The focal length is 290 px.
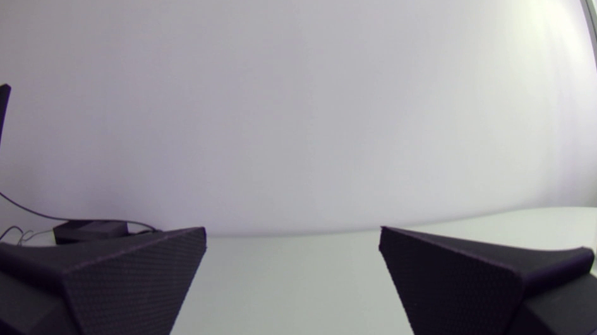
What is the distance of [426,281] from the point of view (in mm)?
77

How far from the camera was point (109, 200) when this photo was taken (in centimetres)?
80.8

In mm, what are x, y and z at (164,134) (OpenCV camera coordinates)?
(-397, -98, 783)

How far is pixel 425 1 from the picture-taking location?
0.732 meters

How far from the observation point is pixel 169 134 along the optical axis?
0.783m

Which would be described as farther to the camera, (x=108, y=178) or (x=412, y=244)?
(x=108, y=178)

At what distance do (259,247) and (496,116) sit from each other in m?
0.841

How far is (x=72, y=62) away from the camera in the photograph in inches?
29.75

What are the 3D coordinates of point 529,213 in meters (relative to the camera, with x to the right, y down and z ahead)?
(0.769, 0.159, 0.716)

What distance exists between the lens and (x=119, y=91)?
2.520 ft

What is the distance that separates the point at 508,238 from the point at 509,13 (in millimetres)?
795

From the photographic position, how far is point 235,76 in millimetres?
764

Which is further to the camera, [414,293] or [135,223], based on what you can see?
[135,223]

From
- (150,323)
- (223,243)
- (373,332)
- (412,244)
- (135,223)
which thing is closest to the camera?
(150,323)

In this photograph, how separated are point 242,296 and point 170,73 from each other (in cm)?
65.3

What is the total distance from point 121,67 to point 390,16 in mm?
857

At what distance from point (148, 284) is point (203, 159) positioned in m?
0.761

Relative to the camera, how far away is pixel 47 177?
2.629 ft

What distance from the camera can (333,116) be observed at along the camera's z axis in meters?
0.775

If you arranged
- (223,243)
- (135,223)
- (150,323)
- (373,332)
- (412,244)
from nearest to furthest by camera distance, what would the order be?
(150,323)
(412,244)
(373,332)
(223,243)
(135,223)

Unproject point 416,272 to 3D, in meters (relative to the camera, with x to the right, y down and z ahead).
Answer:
(0.038, 0.034, 0.083)

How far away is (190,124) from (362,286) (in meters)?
0.623
